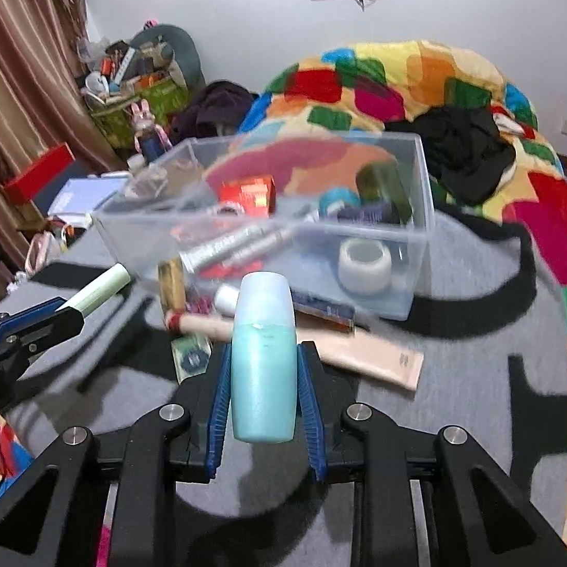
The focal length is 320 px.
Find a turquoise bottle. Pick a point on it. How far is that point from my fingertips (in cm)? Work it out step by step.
Where the fingertips would meet: at (262, 361), depth ≈ 12.9 cm
Turquoise bottle: at (263, 370), depth ≈ 10.7 cm
Forward = object depth − fingertip depth = 10.7 − 12.9 = -2.2 cm
Right of the fingertips ≈ 0.0 cm
Down from the fingertips ≈ -0.3 cm
Total distance = √(forward² + right² + down²) = √((-2.2)² + 0.0² + (-0.3)²) = 2.2 cm
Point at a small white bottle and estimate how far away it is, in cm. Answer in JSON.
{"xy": [227, 297], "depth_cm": 22.1}
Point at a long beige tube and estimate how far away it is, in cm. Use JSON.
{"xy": [369, 351], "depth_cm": 17.9}
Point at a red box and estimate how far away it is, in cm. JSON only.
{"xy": [248, 193], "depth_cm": 31.7}
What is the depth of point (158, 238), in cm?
23.3
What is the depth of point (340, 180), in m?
0.31
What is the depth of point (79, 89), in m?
1.59
